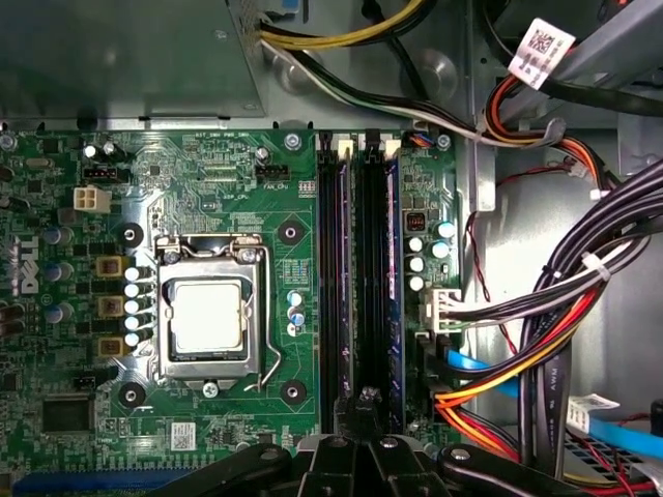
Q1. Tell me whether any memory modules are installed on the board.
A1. Yes, there are memory modules in the slots.

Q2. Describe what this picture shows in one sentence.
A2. A black gripper reaches into an open computer case, over a green Dell motherboard with an exposed processor, memory modules and bundles of colored cables.

Q3. What distance separates pixel [438, 86] from the camera in m? Just the number.
A3. 0.209

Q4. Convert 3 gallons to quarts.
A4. 12 quarts

Q5. What distance is pixel [361, 311] from the camera at in m? Just the number.
A5. 0.191

Q6. what is distance of the CPU socket @ [211, 316] to the camera
Measure in m. Just the number.
A6. 0.187

Q7. How far into the scene is the motherboard @ [207, 207], counting from the camera in m? Just the number.
A7. 0.193

